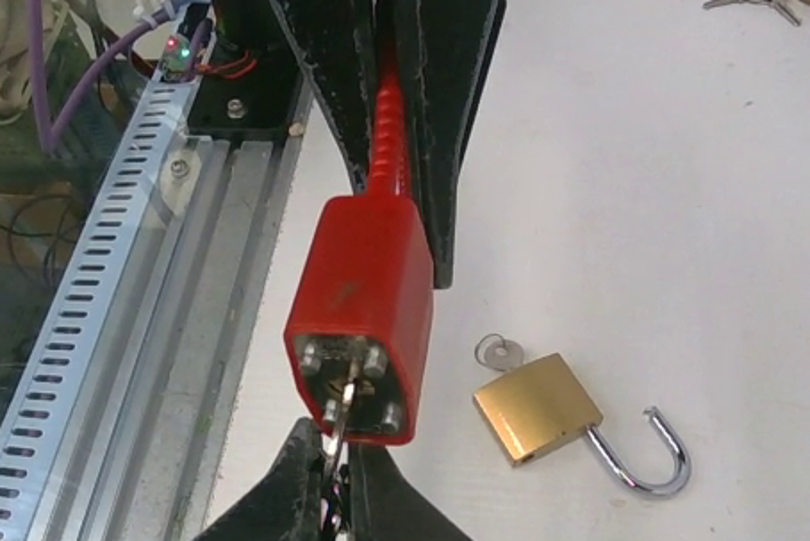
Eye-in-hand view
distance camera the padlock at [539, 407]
Roughly 32.5 centimeters.
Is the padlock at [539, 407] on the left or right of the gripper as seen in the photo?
Right.
